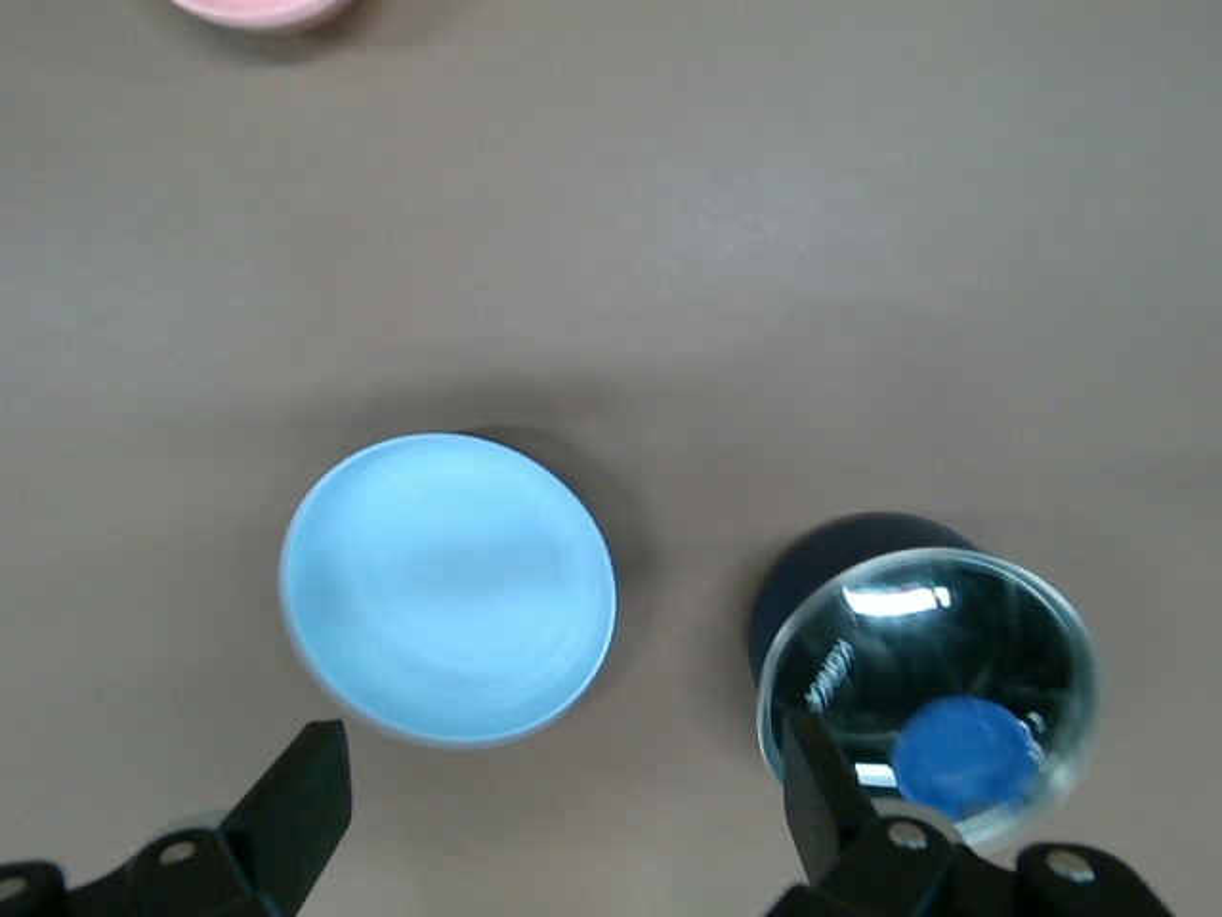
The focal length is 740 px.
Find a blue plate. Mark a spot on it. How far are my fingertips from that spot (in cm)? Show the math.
Where the fingertips would meet: pixel (567, 730), depth ≈ 16.4 cm
Blue plate: pixel (447, 581), depth ≈ 46.7 cm
Forward = object depth − fingertip depth = 46.7 − 16.4 = 30.3 cm
Right of the fingertips ≈ -9.5 cm
Down from the fingertips ≈ 1.6 cm
Total distance = √(forward² + right² + down²) = √(30.3² + (-9.5)² + 1.6²) = 31.8 cm
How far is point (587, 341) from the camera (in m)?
0.431
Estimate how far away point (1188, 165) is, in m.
0.395
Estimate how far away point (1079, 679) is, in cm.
35.0
